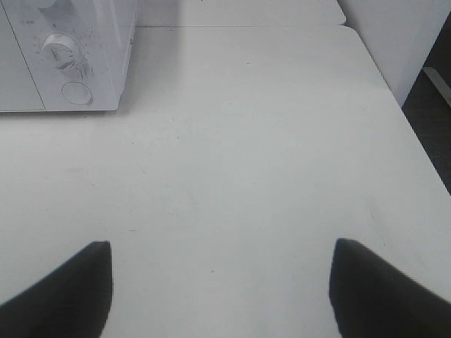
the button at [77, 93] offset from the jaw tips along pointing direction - 39.1 centimeters.
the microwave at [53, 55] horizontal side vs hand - Left.
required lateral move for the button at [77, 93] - Left.
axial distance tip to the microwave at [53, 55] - 34.6 centimeters.
